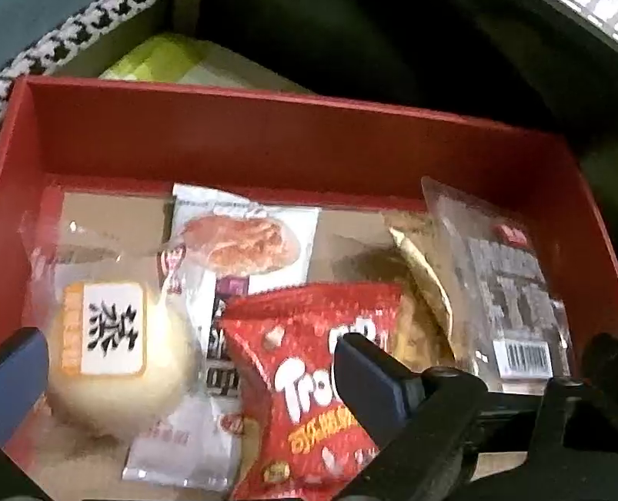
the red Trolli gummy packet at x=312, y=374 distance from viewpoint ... 22.2 cm
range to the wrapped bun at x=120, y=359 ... 18.9 cm
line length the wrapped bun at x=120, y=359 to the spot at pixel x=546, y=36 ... 23.4 cm
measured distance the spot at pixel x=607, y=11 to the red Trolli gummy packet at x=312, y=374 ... 21.9 cm
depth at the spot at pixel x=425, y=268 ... 25.0 cm
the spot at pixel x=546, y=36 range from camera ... 24.6 cm
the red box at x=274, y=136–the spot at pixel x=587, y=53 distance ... 15.9 cm
